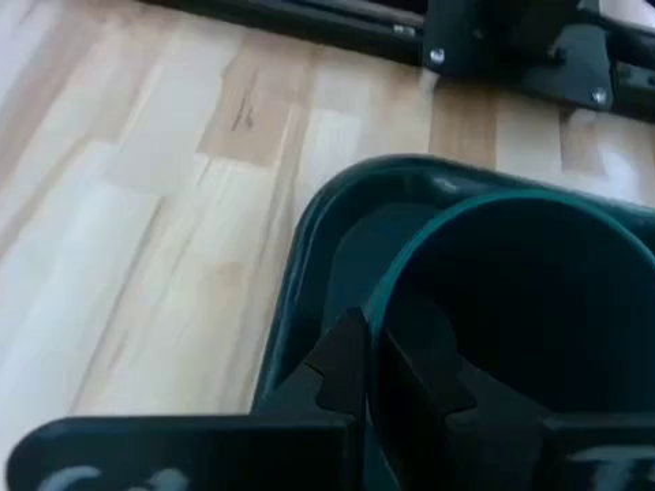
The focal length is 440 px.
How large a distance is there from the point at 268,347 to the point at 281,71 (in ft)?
0.625

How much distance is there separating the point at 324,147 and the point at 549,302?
172mm

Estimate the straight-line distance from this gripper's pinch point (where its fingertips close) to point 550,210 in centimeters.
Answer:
5.5

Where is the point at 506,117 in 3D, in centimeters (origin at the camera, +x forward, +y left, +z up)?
(30.0, -12.2, 8.7)

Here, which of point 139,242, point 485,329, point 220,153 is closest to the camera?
point 485,329

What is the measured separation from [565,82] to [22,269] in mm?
332

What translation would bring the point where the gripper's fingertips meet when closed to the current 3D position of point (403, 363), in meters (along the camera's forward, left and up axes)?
(-0.033, -0.003, 0.000)

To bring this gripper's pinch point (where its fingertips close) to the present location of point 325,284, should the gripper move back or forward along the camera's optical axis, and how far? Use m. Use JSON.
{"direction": "forward", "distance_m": 0.118}

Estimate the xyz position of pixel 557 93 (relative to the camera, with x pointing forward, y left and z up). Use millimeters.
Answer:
(279, -146, 97)

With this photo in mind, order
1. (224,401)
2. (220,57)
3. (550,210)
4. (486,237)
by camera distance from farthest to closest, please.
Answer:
(220,57) → (224,401) → (486,237) → (550,210)

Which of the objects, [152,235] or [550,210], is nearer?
[550,210]

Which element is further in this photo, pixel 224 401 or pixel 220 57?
pixel 220 57

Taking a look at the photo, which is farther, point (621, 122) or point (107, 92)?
point (621, 122)

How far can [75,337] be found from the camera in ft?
0.670

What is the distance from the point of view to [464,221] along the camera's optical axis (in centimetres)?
11.7

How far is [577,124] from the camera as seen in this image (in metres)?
0.305

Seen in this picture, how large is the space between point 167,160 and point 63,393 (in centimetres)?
13.2

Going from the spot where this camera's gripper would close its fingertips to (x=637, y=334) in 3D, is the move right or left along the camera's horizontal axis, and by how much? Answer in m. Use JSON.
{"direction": "right", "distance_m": 0.070}

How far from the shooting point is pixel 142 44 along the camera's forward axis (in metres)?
0.293

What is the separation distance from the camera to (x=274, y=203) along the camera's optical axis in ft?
0.819

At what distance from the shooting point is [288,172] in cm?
26.0

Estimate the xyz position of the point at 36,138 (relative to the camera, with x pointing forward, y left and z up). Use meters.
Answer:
(0.251, 0.166, 0.061)

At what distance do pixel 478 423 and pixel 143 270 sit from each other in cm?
20.5

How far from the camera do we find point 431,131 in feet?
0.943

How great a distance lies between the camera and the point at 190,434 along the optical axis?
3.5cm

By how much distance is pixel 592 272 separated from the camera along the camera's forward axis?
12.0 cm

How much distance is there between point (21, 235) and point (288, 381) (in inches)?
8.56
